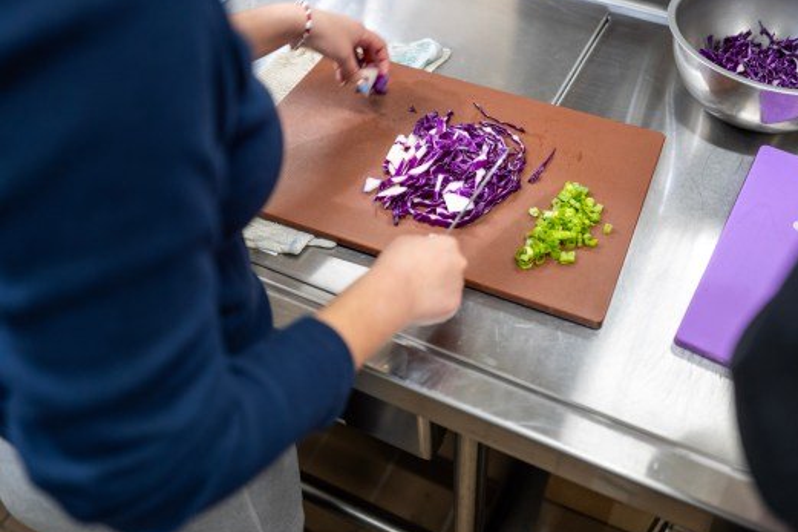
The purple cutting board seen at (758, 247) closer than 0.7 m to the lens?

No.

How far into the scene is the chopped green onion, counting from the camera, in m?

1.57 m, roughly.

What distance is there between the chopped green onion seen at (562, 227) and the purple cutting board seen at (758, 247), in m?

approx 0.26 m

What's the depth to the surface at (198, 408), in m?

Estimated at 1.09 m.

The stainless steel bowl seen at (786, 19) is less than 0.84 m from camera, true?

No.

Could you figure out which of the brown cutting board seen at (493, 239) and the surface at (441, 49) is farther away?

Probably the surface at (441, 49).

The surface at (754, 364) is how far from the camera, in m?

Somewhere near 1.13 m.

